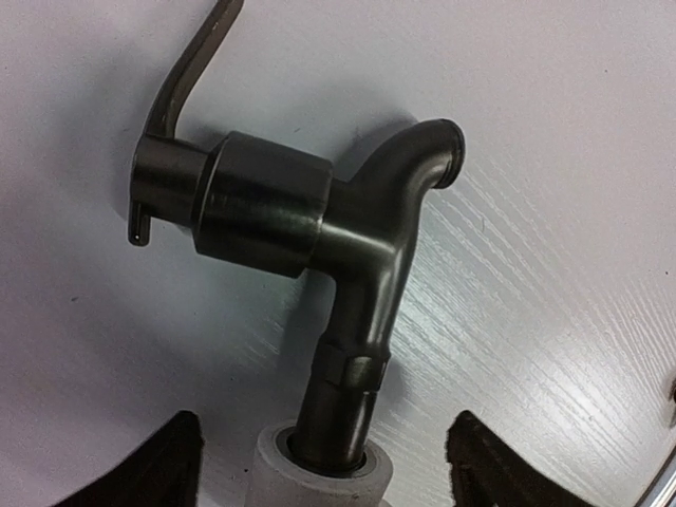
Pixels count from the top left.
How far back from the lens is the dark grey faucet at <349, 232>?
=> 7.5 cm
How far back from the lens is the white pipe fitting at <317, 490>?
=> 6.9 cm
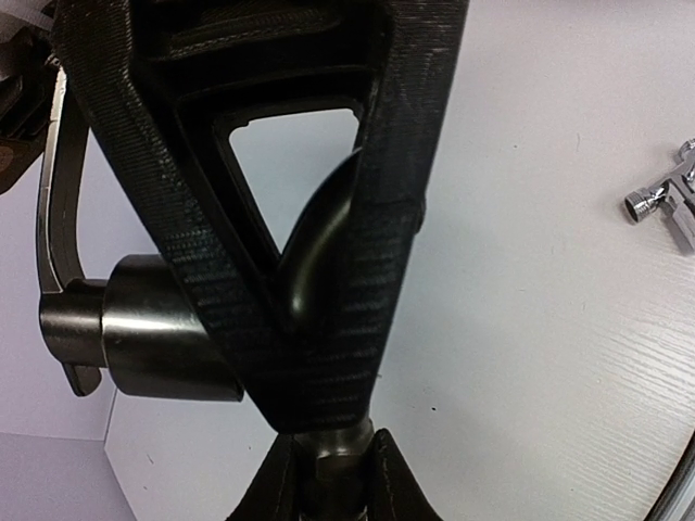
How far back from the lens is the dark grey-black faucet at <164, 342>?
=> 6.8 cm
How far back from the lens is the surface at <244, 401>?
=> 37.3 cm
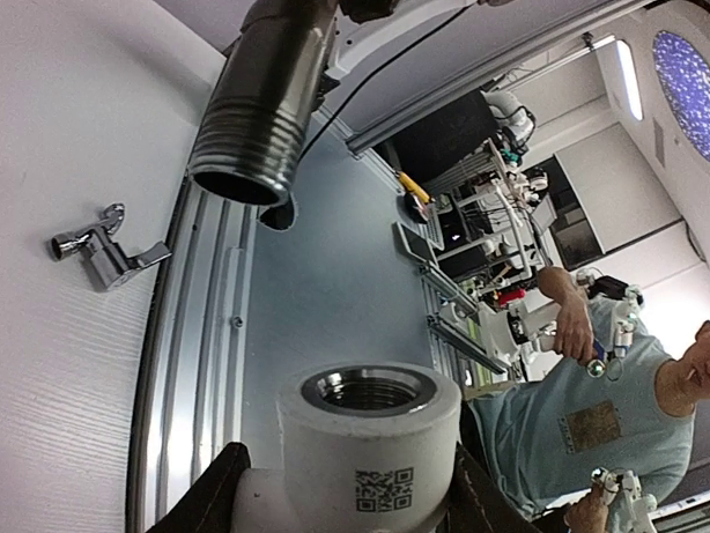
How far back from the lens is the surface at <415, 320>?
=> 71.1 cm
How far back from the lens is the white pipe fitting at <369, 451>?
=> 6.1 cm
